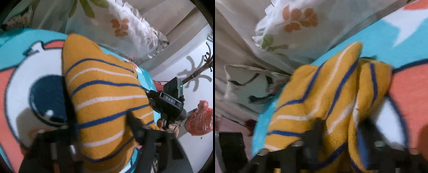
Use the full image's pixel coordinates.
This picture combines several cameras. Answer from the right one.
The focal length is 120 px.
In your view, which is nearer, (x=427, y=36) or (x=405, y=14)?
(x=427, y=36)

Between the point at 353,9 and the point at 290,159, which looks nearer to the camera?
the point at 290,159

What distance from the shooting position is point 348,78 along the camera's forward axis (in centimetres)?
12.0

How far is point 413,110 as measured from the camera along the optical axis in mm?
85

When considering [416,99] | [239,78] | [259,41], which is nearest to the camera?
[416,99]

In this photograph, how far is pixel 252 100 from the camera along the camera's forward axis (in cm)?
50.6

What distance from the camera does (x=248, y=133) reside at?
1.28m

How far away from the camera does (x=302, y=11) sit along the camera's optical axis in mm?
189

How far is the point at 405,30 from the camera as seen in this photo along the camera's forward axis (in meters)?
0.12

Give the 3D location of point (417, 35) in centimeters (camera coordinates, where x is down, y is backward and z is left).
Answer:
(-6.7, -10.3, -11.8)

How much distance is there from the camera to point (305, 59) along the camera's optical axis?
342 mm

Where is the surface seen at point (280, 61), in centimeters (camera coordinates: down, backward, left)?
(-9.4, -42.8, 15.8)

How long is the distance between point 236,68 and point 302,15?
0.30m

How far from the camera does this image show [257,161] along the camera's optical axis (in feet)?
0.21

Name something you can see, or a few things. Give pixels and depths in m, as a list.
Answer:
- garment (324, 96): 0.137 m

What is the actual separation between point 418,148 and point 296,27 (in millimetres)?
275

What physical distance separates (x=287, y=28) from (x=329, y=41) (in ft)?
0.32
